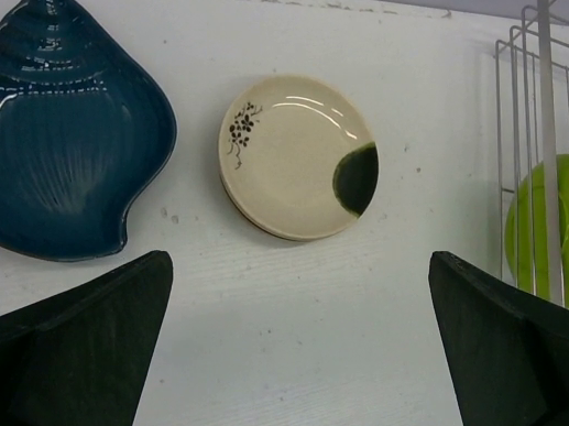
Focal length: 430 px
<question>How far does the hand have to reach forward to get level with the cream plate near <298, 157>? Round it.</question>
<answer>21 centimetres.</answer>
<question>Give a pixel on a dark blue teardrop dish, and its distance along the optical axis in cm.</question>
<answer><54, 124>, 32 centimetres</answer>
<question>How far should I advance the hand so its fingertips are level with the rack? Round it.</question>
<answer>27 centimetres.</answer>
